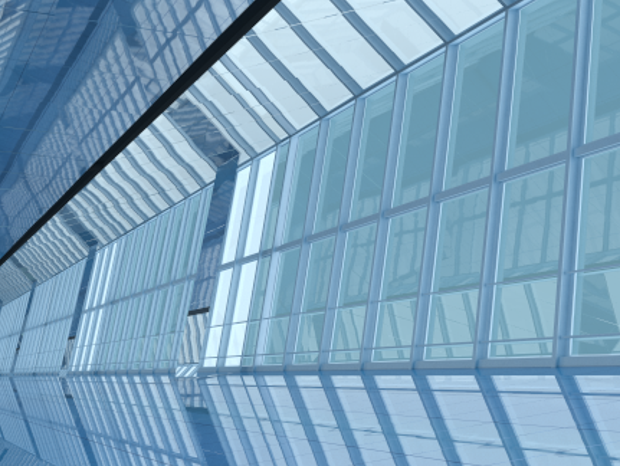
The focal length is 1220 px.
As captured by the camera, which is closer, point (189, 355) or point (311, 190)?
point (311, 190)

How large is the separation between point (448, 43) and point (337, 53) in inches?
124

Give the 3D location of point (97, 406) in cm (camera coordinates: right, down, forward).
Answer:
(-308, 238, 1896)

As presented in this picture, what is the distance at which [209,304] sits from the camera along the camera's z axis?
83.9ft

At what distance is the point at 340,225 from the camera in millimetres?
21681

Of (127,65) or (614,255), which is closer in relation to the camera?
(127,65)

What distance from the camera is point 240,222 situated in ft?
84.7

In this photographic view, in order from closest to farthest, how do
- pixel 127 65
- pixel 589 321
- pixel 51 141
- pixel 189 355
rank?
pixel 127 65
pixel 51 141
pixel 189 355
pixel 589 321

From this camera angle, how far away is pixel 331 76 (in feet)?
58.6

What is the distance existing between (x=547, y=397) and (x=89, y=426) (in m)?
6.03

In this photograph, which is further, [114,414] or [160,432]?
[114,414]

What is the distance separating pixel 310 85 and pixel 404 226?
20.3 m

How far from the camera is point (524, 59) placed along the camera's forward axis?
136 feet

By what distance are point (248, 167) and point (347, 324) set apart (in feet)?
42.7

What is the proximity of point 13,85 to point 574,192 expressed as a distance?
6720 millimetres

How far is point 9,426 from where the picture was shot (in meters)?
16.6

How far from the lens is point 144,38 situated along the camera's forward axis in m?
12.3

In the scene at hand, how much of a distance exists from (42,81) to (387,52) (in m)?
5.02

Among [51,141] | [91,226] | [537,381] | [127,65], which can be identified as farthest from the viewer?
[91,226]

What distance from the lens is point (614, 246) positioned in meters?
40.0

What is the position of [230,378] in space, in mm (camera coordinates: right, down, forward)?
(-1375, 2409, 22706)

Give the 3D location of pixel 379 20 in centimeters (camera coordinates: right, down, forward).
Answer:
(80, -241, 1395)

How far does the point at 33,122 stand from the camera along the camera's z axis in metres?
17.0
